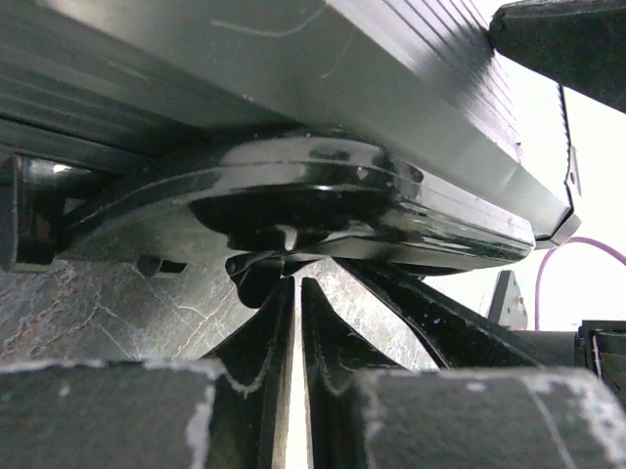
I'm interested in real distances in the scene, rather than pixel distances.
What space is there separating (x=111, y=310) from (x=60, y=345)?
0.055 ft

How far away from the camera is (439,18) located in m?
0.09

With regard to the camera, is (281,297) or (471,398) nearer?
(471,398)

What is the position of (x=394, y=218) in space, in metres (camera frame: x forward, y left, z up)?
(0.067, -0.013, 0.003)

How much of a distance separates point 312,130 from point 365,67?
1.2cm

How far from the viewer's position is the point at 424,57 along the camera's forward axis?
0.07 metres

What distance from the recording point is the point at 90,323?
0.12 m

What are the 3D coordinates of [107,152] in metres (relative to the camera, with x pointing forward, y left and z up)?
(0.063, 0.031, 0.012)

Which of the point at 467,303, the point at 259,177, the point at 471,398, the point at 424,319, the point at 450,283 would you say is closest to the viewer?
the point at 471,398

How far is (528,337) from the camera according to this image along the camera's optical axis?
1.176 ft

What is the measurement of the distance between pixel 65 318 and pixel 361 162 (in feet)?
0.33

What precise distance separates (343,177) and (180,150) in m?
0.03

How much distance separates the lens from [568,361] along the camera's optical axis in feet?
1.05

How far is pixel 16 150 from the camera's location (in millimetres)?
62

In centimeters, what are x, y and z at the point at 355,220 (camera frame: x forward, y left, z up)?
(6.4, -0.6, 0.2)

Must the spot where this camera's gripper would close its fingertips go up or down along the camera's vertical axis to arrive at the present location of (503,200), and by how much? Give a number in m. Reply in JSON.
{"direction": "up", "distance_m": 0.029}

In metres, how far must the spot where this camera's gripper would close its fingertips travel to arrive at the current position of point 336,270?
0.07

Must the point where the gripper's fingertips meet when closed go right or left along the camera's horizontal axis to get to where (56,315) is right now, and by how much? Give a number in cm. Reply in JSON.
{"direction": "left", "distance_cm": 6.4}

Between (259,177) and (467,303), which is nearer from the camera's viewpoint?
(259,177)

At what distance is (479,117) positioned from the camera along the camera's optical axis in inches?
3.73

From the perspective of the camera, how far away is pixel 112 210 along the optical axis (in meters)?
0.06

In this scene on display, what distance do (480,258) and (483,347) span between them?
45 millimetres

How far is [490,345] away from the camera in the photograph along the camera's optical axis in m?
0.08

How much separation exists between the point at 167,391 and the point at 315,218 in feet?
0.12

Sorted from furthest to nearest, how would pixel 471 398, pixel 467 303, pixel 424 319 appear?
pixel 467 303 → pixel 424 319 → pixel 471 398

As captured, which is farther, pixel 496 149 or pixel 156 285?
pixel 156 285

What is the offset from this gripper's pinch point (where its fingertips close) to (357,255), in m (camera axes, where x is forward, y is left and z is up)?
(-0.054, -0.016, 0.014)
